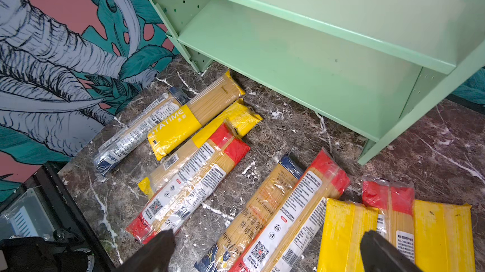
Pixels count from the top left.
Estimate the actual length of the yellow-ended pack at <170, 132>. I need it in cm. Return JSON. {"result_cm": 25.7}
how wide the yellow-ended pack at <170, 132> is (cm)? Return JSON. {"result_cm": 7.0}
What's the z-distance of the yellow pack at <443, 222> from the camera (cm)? Return JSON. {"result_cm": 31.9}
Estimate the true distance between the yellow-ended pack at <170, 132> and the yellow pack at <443, 222>. I need it in cm. Return JSON. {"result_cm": 57.5}
